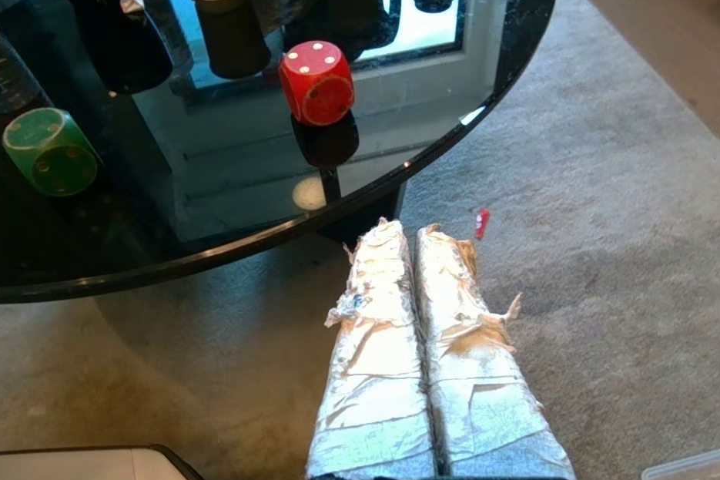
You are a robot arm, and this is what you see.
1. the green die at pixel column 45, row 144 how wide
Options: 1.9 inches | 4.1 inches | 18.2 inches | 8.6 inches
1.9 inches
2. Before I do anything, I need to know how wide the red die at pixel column 316, row 75 is.
Options: 1.0 inches | 0.4 inches | 2.0 inches | 0.2 inches
2.0 inches
3. What's the distance to the red die at pixel column 316, row 75 from the camera position?
Options: 29.1 inches | 6.9 inches | 14.2 inches
14.2 inches
4. Length of the straight line joining the green die at pixel column 45, row 144 and the red die at pixel column 316, row 75?
Options: 3.6 inches | 7.8 inches | 35.2 inches | 16.5 inches
7.8 inches
